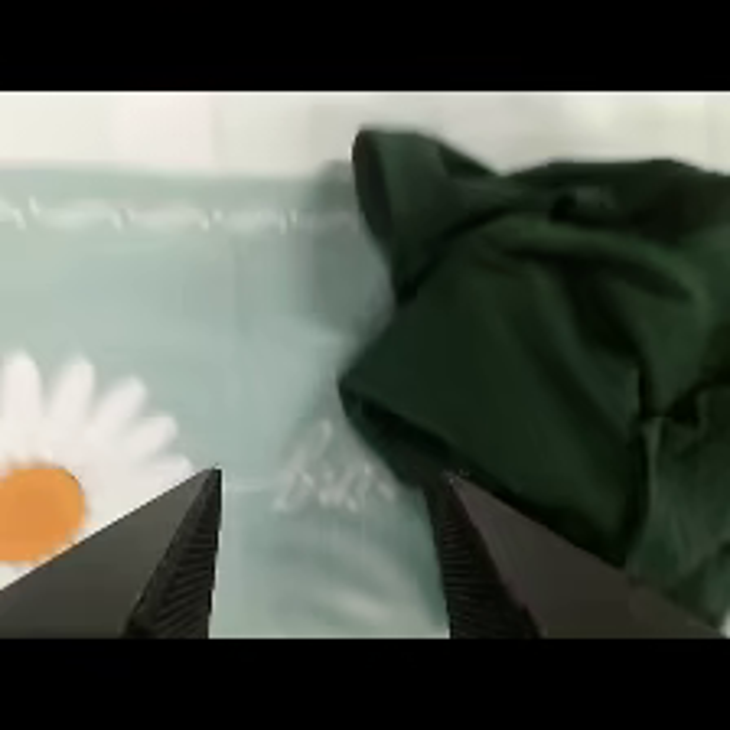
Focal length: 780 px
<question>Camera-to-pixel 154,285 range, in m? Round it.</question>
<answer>approximately 0.30 m</answer>
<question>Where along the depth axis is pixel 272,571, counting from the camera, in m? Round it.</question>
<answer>approximately 0.32 m</answer>
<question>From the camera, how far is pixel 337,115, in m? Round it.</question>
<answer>approximately 0.35 m</answer>
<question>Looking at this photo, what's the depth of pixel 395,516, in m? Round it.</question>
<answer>approximately 0.35 m</answer>
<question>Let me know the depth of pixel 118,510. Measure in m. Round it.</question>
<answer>approximately 0.29 m</answer>
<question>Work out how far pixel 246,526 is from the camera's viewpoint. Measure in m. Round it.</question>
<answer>approximately 0.32 m</answer>
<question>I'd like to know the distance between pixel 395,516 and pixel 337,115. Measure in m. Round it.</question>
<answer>approximately 0.18 m</answer>
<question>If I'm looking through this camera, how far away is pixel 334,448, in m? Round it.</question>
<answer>approximately 0.34 m</answer>
